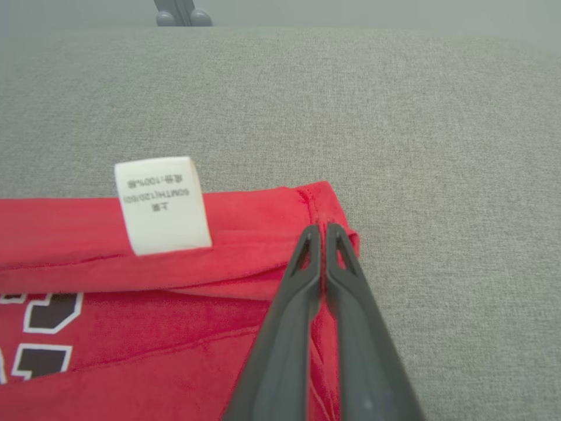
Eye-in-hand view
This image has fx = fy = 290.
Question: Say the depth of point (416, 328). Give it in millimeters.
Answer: roughly 147 mm

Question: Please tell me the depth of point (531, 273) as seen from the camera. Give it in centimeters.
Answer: roughly 16 cm

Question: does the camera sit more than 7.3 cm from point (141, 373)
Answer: yep

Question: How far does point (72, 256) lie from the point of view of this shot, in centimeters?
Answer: roughly 15 cm

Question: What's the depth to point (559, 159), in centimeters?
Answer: roughly 20 cm

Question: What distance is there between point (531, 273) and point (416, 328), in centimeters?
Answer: roughly 8 cm

